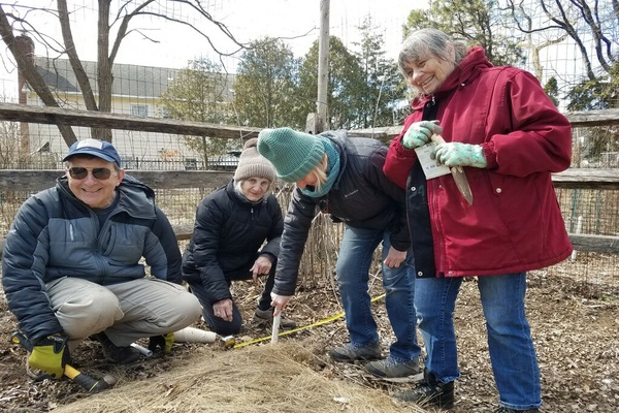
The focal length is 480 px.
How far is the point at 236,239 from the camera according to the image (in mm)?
3117

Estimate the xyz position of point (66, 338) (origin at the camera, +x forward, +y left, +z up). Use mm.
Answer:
(2164, 1100, -595)

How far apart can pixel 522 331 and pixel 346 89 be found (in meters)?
13.0

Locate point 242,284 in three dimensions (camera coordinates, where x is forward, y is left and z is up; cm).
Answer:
(408, 57, -67)

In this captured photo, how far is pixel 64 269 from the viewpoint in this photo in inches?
92.8

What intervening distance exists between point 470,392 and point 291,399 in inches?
39.1

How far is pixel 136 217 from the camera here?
98.0 inches

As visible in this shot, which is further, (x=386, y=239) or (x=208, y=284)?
(x=208, y=284)

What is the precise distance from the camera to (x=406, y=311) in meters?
2.40

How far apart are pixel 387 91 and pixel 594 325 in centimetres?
542

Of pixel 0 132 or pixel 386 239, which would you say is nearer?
pixel 386 239

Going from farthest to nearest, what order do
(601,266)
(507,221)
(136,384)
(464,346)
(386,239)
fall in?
(601,266)
(464,346)
(386,239)
(136,384)
(507,221)

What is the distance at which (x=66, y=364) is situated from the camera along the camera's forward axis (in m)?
2.14

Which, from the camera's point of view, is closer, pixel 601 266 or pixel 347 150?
pixel 347 150

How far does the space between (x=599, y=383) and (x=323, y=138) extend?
1.85m

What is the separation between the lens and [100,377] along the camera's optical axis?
2.28 m

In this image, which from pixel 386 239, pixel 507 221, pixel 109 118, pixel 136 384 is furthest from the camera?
pixel 109 118

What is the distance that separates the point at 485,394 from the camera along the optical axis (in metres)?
2.30

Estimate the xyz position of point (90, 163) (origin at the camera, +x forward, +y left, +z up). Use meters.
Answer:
(2.30, 1.05, 0.21)

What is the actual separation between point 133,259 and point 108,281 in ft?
0.53

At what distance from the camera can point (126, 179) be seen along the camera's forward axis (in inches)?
104

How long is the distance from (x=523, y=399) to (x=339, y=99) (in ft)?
40.9

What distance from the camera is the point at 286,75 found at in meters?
16.4
